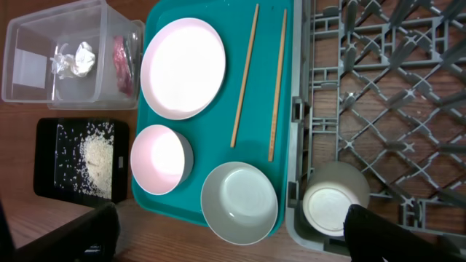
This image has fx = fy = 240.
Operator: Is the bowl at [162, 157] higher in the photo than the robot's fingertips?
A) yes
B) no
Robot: A
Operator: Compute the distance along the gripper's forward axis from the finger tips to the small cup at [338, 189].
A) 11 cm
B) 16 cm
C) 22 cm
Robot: A
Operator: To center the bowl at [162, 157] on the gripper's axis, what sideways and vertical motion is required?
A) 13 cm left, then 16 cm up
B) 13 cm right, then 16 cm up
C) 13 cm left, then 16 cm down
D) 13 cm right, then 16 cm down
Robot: C
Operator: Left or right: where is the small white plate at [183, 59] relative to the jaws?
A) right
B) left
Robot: B
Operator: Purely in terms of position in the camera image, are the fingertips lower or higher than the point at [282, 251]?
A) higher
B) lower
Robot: A
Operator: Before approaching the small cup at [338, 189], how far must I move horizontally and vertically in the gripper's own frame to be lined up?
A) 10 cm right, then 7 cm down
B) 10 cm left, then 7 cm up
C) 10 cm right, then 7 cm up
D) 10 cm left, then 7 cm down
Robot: A
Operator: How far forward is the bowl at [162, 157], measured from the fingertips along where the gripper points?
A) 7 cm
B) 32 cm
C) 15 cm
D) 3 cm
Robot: B
